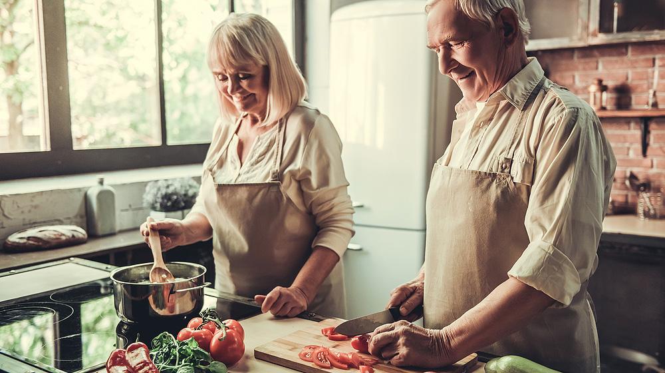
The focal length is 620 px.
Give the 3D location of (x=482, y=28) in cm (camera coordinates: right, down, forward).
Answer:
(30, -32, 124)

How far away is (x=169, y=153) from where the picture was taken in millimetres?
3244

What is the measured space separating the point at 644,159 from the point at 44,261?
9.60 ft

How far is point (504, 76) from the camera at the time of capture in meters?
1.31

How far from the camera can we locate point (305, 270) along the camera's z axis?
1.69m

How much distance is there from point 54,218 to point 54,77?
0.61 m

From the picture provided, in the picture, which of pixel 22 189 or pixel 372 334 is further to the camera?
pixel 22 189

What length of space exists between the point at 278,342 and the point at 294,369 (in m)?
0.10

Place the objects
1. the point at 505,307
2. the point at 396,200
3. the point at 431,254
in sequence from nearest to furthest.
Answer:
the point at 505,307 → the point at 431,254 → the point at 396,200

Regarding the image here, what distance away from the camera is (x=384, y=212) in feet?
10.3

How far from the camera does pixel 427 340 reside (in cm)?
116

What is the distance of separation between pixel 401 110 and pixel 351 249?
772mm

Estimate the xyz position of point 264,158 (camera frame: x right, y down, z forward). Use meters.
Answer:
(-0.20, -0.08, 1.80)

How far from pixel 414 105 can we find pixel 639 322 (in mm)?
1421

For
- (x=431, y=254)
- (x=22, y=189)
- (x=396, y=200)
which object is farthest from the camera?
(x=396, y=200)

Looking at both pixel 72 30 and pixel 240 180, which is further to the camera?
pixel 72 30

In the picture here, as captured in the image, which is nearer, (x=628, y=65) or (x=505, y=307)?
(x=505, y=307)

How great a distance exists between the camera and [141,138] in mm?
3162

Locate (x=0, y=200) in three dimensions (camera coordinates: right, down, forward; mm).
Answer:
(-1242, 54, 2318)

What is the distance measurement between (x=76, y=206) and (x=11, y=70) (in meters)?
0.62

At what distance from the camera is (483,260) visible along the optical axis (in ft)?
4.26

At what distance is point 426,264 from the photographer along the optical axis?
1.45m

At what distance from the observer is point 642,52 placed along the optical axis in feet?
10.6
